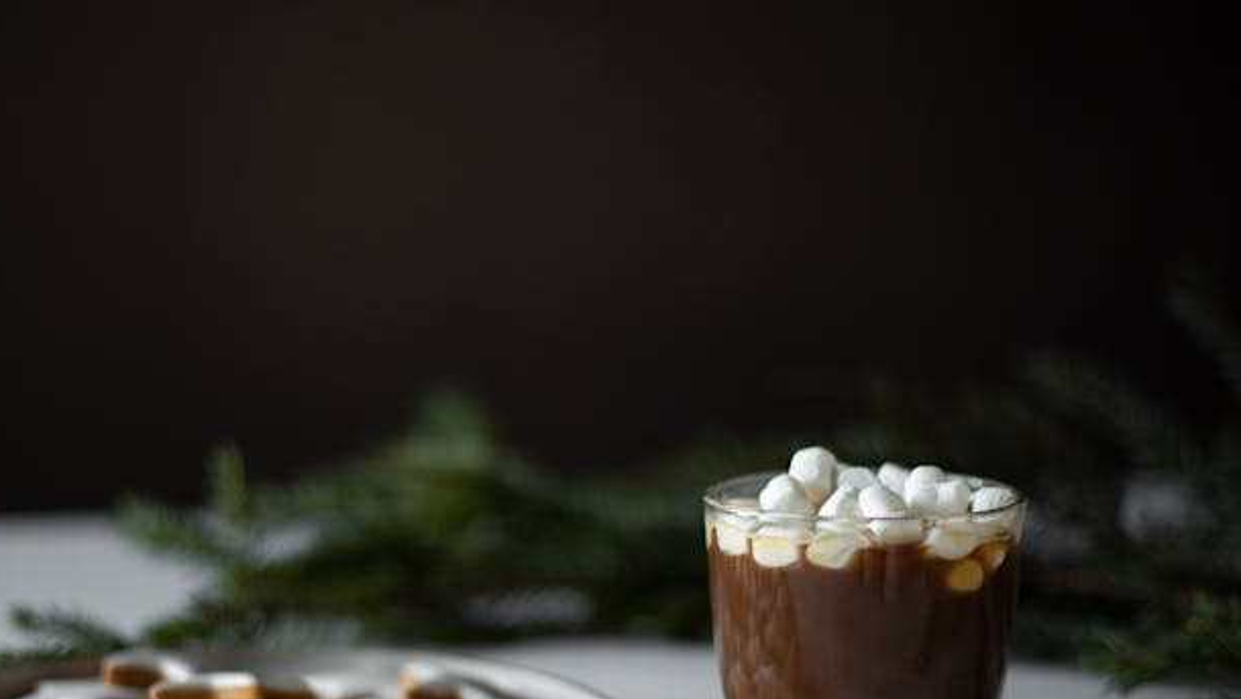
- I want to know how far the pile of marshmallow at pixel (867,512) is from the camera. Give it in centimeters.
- Roughly 69.6 cm
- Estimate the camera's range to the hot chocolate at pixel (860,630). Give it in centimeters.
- Roughly 69.9 cm
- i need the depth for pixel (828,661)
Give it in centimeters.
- Roughly 70.5 cm
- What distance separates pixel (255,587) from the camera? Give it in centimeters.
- Roughly 93.2 cm
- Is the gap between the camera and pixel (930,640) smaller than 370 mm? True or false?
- False
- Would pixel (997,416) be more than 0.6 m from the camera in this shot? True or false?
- True
